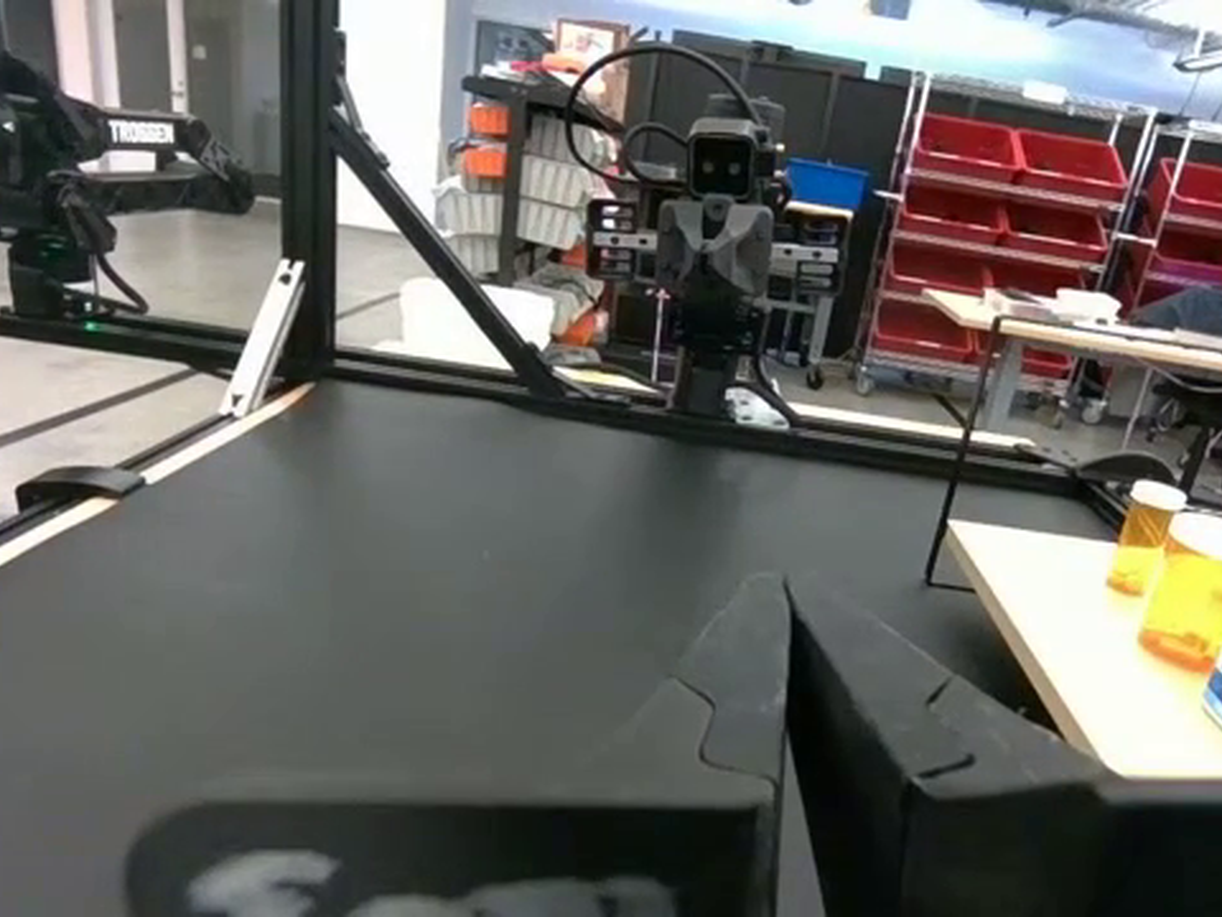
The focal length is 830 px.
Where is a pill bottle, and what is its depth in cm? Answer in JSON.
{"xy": [1157, 497], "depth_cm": 45.5}
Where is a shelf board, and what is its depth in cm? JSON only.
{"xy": [930, 177], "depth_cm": 416.4}
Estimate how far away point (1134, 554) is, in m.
0.46
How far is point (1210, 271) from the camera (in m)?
4.40
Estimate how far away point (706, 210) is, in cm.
56.6
